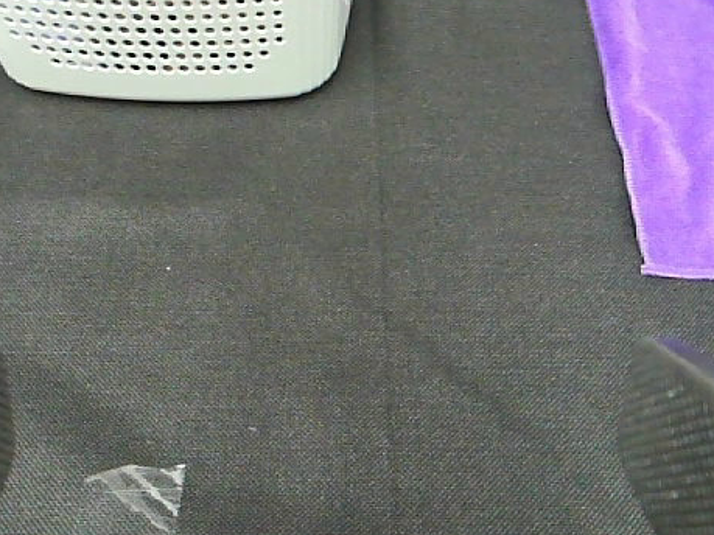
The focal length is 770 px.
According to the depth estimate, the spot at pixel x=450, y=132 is 48.6 centimetres from the camera.
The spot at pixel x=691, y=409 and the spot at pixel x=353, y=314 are 30.7 centimetres apart.
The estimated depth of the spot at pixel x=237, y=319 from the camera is 40.7 centimetres.
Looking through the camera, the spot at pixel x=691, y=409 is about 10.7 centimetres away.
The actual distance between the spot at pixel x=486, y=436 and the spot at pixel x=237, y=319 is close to 13.7 centimetres.
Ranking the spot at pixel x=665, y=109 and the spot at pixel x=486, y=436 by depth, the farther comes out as the spot at pixel x=665, y=109.
